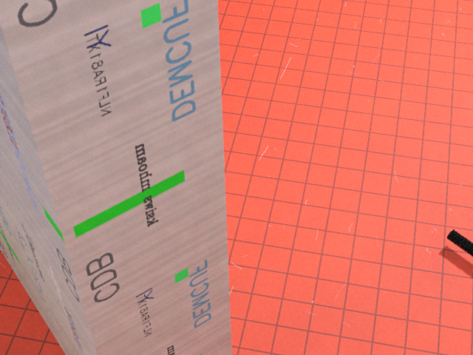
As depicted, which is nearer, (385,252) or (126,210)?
(126,210)

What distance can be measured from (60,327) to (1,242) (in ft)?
0.23

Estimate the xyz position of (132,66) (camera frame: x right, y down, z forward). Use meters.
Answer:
(-0.026, -0.028, 0.203)

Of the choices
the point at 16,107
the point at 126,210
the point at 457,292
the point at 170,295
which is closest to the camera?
the point at 16,107

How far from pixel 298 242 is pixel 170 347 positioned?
0.402 ft

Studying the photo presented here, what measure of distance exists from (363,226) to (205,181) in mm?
182

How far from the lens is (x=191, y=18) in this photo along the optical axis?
205 millimetres

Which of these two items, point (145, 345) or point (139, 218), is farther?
point (145, 345)

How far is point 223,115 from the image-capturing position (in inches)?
18.58

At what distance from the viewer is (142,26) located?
19.7 centimetres

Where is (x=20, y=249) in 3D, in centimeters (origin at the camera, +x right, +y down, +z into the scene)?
(-8.8, 2.9, 33.4)

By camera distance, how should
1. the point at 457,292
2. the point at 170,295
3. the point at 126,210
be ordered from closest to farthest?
the point at 126,210 → the point at 170,295 → the point at 457,292

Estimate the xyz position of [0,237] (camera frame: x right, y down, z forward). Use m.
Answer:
(-0.110, 0.028, 0.383)

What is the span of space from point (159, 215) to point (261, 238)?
16.9cm

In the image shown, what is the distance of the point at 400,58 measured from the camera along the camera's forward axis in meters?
0.50

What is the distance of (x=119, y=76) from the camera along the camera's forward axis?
7.99 inches

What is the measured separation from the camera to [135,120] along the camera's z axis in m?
0.22

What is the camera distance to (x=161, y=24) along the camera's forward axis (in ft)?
0.66

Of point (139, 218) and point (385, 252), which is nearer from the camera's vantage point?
point (139, 218)

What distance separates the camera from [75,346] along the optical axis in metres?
0.33

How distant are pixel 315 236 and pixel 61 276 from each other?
0.18 metres

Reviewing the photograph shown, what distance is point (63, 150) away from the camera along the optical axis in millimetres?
208

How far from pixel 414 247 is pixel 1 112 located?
247 mm
